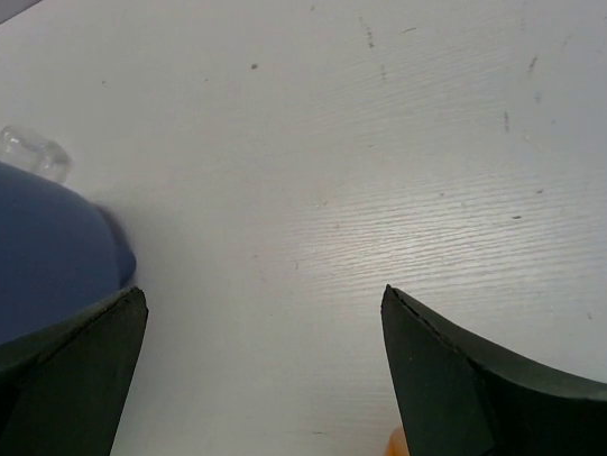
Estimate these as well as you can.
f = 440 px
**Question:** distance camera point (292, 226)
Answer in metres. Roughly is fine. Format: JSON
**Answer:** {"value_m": 0.37}

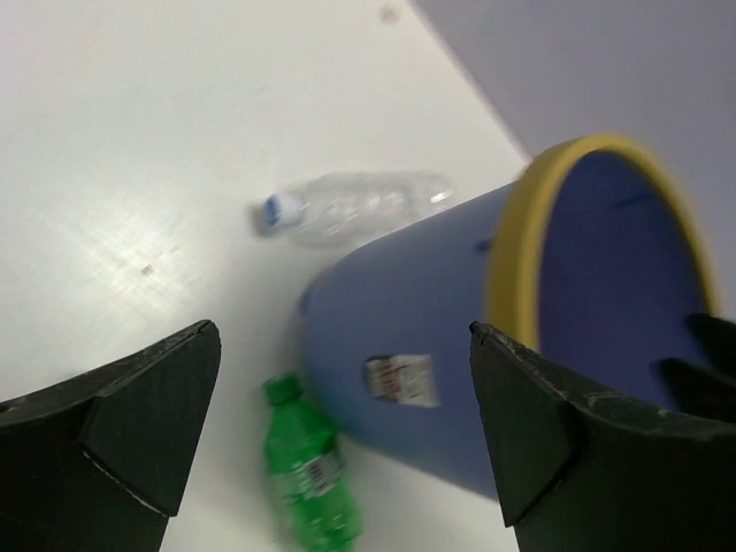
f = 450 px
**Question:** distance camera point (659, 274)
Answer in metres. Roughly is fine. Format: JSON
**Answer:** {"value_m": 0.35}

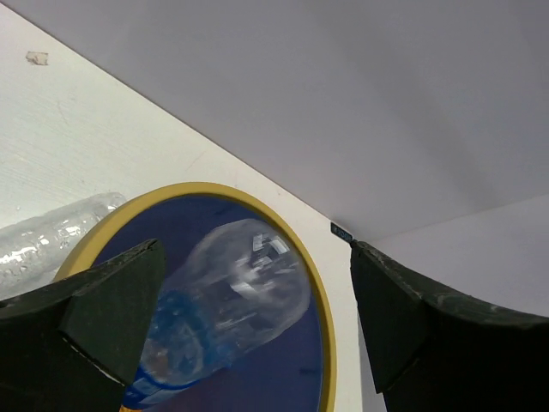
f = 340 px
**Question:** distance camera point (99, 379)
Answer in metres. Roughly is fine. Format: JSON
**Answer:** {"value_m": 0.09}

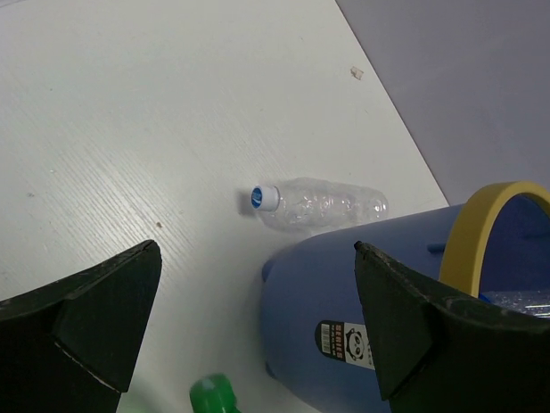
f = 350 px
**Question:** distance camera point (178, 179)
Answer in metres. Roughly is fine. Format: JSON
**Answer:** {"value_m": 0.40}

